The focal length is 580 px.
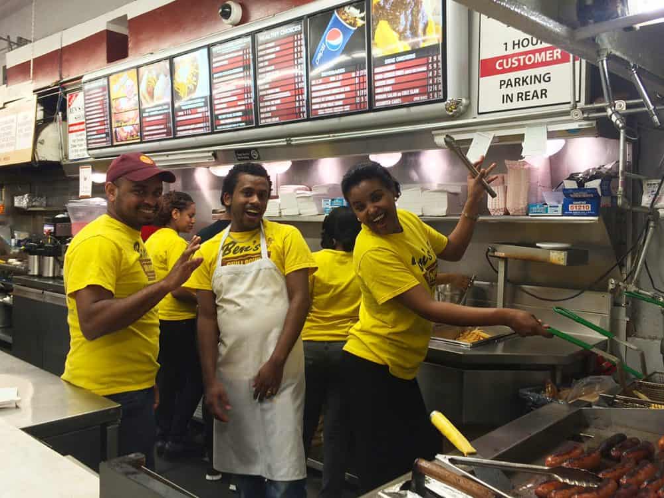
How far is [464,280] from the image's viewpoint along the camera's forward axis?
347cm

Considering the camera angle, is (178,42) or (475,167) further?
(178,42)

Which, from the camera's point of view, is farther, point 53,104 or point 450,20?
point 53,104

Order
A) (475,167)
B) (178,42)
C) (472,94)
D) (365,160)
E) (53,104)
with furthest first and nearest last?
1. (53,104)
2. (178,42)
3. (365,160)
4. (472,94)
5. (475,167)

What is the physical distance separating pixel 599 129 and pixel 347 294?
1.46 metres

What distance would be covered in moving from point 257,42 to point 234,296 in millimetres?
2257

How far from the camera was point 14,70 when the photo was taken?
726cm

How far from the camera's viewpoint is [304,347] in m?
3.11

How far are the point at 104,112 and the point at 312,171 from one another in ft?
7.19

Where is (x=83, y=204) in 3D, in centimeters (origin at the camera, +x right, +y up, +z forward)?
(-245, 44, 566)

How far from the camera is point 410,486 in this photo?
4.08ft

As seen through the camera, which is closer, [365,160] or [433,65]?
[433,65]

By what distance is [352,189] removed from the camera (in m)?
2.22

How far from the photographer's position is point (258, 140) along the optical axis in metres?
4.05

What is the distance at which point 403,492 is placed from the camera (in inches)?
46.7

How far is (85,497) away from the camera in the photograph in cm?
122

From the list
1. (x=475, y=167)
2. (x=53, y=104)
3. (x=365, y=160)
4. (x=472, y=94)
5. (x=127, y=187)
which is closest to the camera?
(x=127, y=187)

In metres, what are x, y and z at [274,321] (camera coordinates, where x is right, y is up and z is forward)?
(-0.23, -0.30, 2.34)

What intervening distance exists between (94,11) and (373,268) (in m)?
5.75

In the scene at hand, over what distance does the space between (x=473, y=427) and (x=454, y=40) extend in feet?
6.47

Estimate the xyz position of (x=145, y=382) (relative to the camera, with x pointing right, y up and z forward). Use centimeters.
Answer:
(-70, -50, 216)

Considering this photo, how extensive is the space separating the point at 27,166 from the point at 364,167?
555 centimetres

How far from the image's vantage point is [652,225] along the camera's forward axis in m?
2.74
